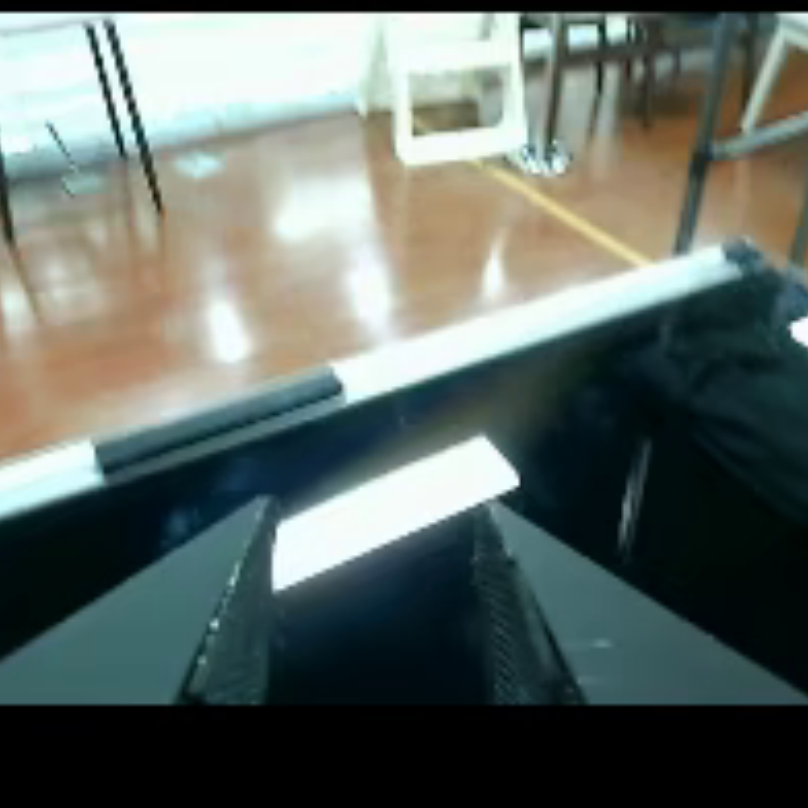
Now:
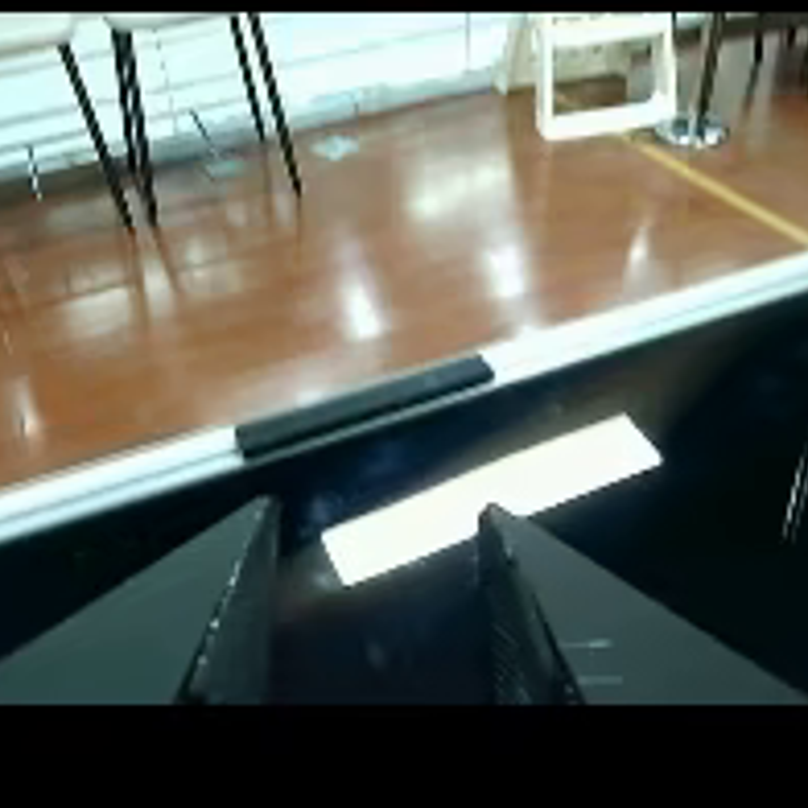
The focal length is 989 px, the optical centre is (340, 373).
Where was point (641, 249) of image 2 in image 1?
[494, 271]
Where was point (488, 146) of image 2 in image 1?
[349, 167]
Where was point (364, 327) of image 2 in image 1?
[228, 347]
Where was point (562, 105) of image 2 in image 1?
[419, 129]
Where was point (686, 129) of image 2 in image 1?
[534, 156]
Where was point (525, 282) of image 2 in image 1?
[386, 303]
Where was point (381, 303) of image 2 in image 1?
[245, 322]
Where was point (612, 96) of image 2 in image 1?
[465, 121]
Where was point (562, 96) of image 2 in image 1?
[419, 120]
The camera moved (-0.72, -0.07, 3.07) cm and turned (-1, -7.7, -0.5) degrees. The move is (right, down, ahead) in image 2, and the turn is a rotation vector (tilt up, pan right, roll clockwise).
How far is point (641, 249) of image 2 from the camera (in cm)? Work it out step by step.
Match in image 1: (494, 271)
Lens distortion: small
Corrected for the turn = (494, 271) rotated by (1, 7.7, 0.5) degrees = (635, 252)
Parallax in x = 635 − 641 = -6 px, too small to triangulate
Estimated depth ≈ 243.4 cm
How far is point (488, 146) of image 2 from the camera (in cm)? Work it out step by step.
Match in image 1: (349, 167)
Lens distortion: small
Corrected for the turn = (349, 167) rotated by (1, 7.7, 0.5) degrees = (485, 147)
Parallax in x = 485 − 488 = -3 px, too small to triangulate
Estimated depth ≈ 300.8 cm
